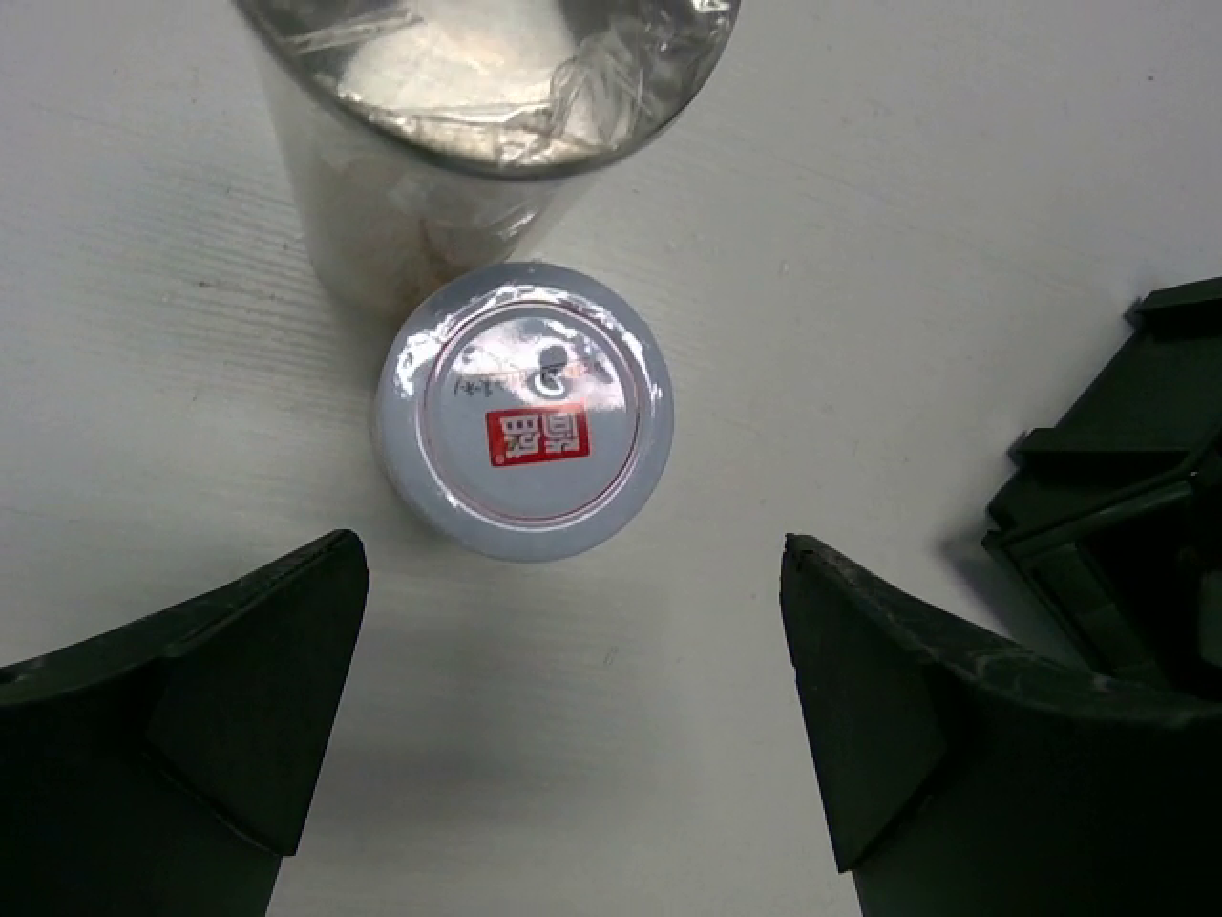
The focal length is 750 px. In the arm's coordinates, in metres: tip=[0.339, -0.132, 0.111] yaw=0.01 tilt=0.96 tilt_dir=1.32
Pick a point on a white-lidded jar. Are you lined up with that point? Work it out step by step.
White-lidded jar: at (524, 411)
Spot straight below the gripper: (563, 548)
Offset right in the image ≈ -0.009 m
Offset up in the image ≈ 0.028 m
Image right, in the arm's axes = (cos(yaw), sin(yaw)) = (cos(0.01), sin(0.01)) = (1.000, 0.010)
Image up, in the arm's axes = (-sin(yaw), cos(yaw)) = (-0.010, 1.000)
Move = offset right × image right + offset up × image up = -0.009 × (1.000, 0.010) + 0.028 × (-0.010, 1.000) = (-0.009, 0.028) m
Target = tip + move = (0.339, -0.132) + (-0.009, 0.028) = (0.330, -0.104) m
Length of the move = √((-0.009)² + 0.028²) = 0.029 m
Lined up (within 0.02 m)? 0.029 ≥ 0.02, so no
